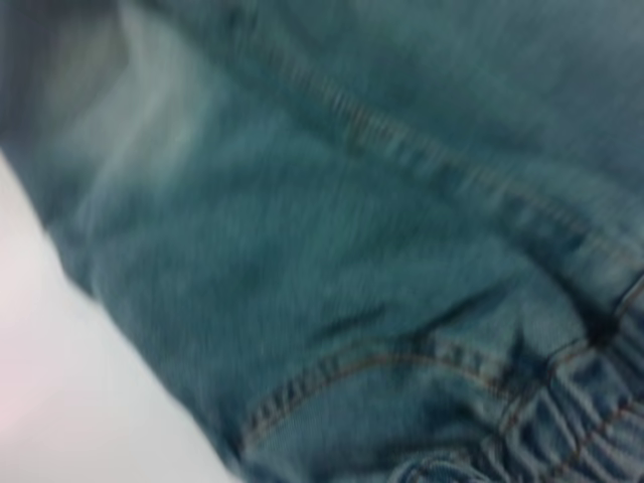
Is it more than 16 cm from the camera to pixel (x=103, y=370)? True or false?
True
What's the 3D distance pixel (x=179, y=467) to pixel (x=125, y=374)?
~5.8 cm
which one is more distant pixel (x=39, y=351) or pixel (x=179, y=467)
Pixel (x=39, y=351)
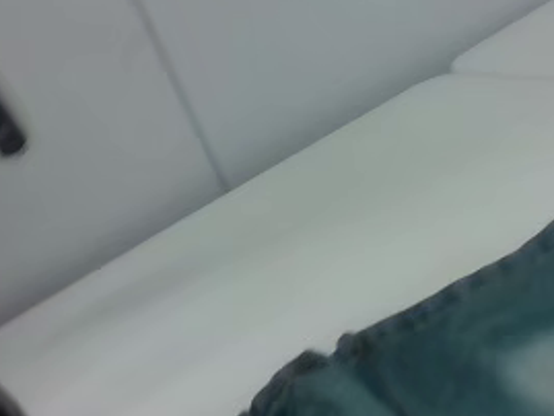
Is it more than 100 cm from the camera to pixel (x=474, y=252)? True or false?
False
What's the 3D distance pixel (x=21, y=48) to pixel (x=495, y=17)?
~39.6 cm
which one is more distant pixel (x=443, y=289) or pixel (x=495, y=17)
Pixel (x=495, y=17)
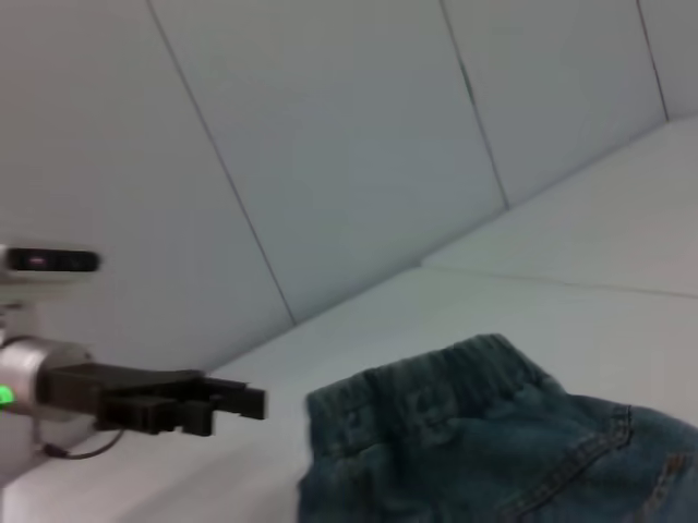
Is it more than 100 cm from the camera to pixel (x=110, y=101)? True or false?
False
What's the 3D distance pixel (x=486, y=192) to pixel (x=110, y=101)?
~55.7 cm
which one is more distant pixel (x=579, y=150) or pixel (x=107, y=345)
Pixel (x=579, y=150)
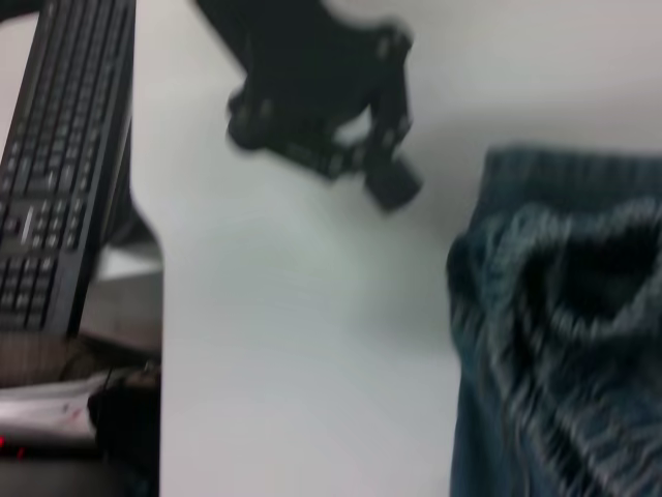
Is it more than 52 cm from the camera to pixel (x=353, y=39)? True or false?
False
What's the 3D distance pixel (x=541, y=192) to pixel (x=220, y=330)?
~19.3 cm
